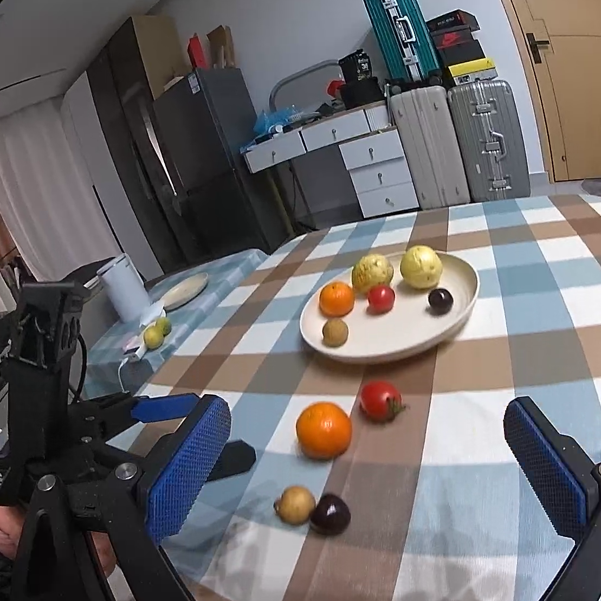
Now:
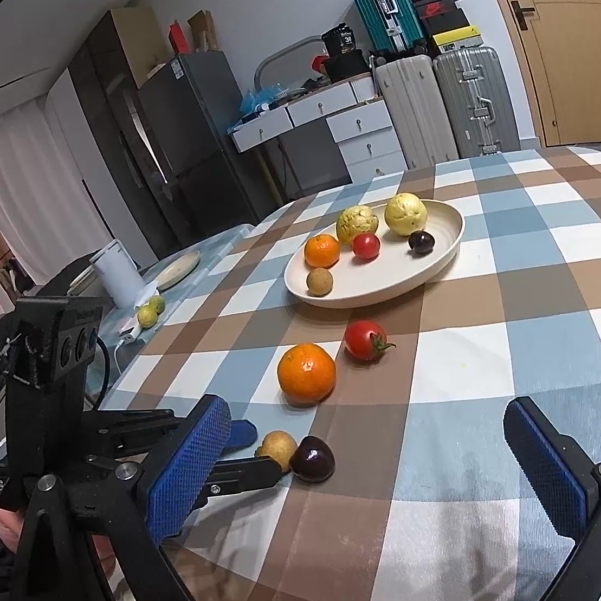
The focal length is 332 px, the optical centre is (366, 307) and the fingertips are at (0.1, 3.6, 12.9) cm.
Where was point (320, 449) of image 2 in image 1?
[338, 505]
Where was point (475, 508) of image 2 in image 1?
[477, 563]
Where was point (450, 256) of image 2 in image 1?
[464, 317]
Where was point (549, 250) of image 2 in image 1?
[558, 312]
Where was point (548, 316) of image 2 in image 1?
[554, 383]
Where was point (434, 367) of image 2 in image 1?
[445, 429]
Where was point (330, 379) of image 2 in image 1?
[347, 437]
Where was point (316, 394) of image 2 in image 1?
[332, 450]
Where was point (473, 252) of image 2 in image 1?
[485, 310]
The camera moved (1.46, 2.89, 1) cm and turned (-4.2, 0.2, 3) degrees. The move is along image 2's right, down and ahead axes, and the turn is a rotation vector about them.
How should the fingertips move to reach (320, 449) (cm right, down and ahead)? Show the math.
Same point in image 1: (338, 505)
Lens distortion: large, but it mostly cancels out here
Corrected for the turn = (338, 505) rotated by (4.2, -0.2, -3) degrees = (347, 475)
Shift in x = 347 - 320 = 27 px
Pixels from centre = 347 - 366 = -19 px
Depth = (focal length * move right - pixels from centre * move ahead) / shift = (332 * 1.46 - (-19) * 1) / 27 = (484.72 - (-19)) / 27 = 503.72 / 27 = 18.7 cm
Right of the camera ~ -2.8 cm
Down from the camera ~ 8.5 cm
Offset = (right, down, depth) - fingertips = (-2.8, 8.5, 18.7) - (0.1, 3.6, 12.9) = (-2.9, 4.9, 5.8) cm
Between the fingers? no
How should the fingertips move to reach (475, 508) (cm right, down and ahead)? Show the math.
Same point in image 1: (477, 563)
Lens distortion: too large to triangulate
Depth ~ 13.8 cm
Right of the camera ~ 5.5 cm
Down from the camera ~ 10.1 cm
Offset = (right, down, depth) - fingertips = (5.5, 10.1, 13.8) - (0.1, 3.6, 12.9) = (5.4, 6.5, 0.9) cm
Between the fingers? no
